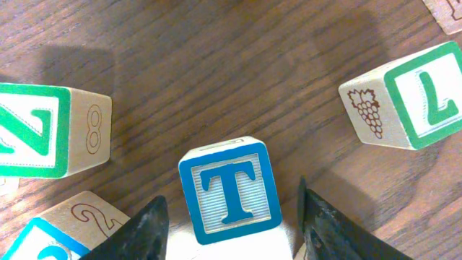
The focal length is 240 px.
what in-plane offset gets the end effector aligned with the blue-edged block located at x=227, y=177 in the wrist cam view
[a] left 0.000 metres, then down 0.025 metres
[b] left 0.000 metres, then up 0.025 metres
[b] left 0.000 metres, then up 0.025 metres
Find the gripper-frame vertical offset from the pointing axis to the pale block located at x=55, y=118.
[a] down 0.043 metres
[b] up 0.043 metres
[b] up 0.043 metres
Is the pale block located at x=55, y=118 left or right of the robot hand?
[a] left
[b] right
[a] left
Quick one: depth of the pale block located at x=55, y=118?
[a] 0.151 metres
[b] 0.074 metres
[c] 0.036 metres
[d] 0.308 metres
[b] 0.074 metres
